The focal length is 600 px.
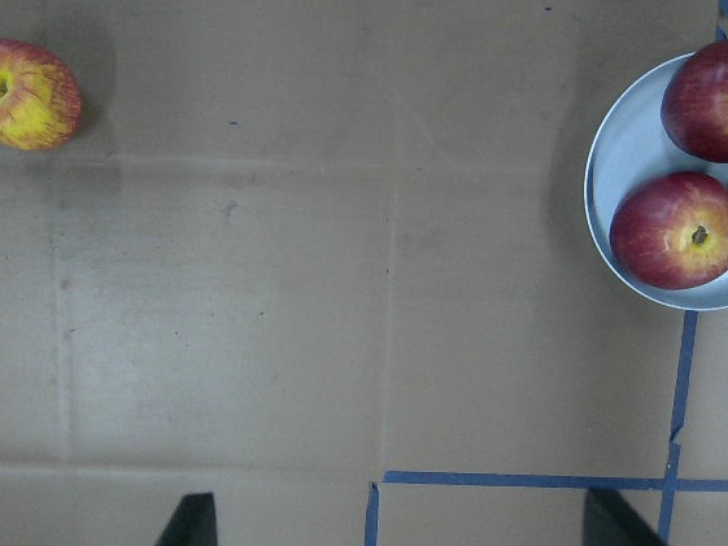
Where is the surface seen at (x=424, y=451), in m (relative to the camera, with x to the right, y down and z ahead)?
(0.048, 0.142, 0.473)

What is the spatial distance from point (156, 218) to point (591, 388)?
358mm

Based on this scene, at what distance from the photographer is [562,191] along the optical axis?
17.71 inches

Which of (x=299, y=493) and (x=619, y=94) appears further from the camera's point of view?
(x=299, y=493)

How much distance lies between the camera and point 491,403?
46.9 cm

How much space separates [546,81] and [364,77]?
0.13 metres

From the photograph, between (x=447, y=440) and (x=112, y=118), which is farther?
(x=447, y=440)

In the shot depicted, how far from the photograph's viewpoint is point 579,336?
464 mm

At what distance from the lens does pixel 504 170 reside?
44.7 cm

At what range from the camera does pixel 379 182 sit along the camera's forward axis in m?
0.45

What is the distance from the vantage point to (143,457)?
1.537 feet

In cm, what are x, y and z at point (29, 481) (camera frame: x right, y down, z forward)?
(-26.6, 16.6, 46.9)

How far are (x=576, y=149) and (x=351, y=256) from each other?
0.18 m

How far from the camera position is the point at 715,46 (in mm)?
389

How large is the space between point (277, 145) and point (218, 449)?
24.0cm

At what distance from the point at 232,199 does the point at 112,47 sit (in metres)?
0.14

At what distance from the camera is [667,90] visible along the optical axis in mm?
411

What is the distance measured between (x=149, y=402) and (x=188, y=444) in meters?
0.04

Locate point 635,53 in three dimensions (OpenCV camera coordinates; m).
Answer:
(0.196, -0.159, 0.438)

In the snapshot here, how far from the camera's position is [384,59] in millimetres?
435
